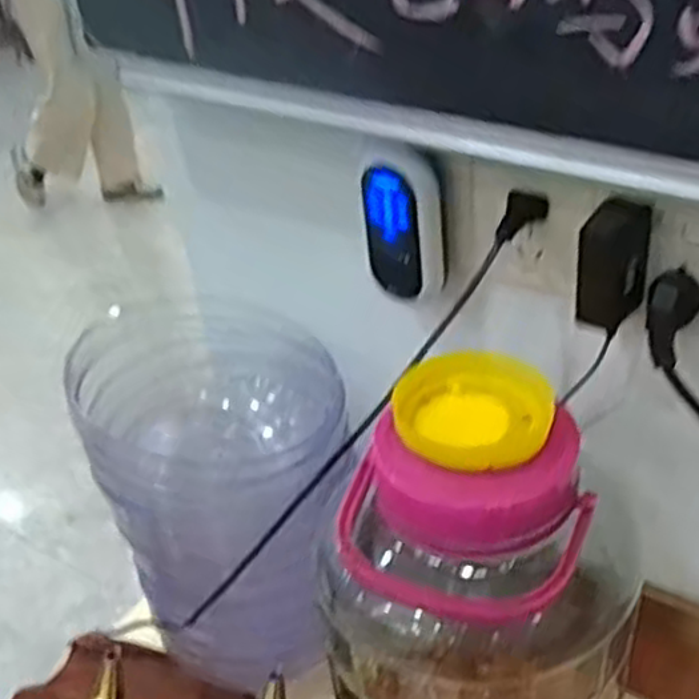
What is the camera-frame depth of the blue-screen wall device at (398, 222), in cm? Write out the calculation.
Opposite edges: (391, 144), (411, 301)
True size parallel to the image plane ≈ 10.5 cm
Size in the image = √((411 - 391)² + (301 - 144)²) = 158 px
Focal length ≈ 890 px
Depth = focal length × true size / size in the image = 890 × 10.5 / 158 = 59.1 cm
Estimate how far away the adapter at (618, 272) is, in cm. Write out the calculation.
Opposite edges: (621, 196), (605, 331)
True size parallel to the image plane ≈ 8.2 cm
Size in the image = √((621 - 605)² + (331 - 196)²) = 136 px
Depth = focal length × true size / size in the image = 890 × 8.2 / 136 = 53.7 cm
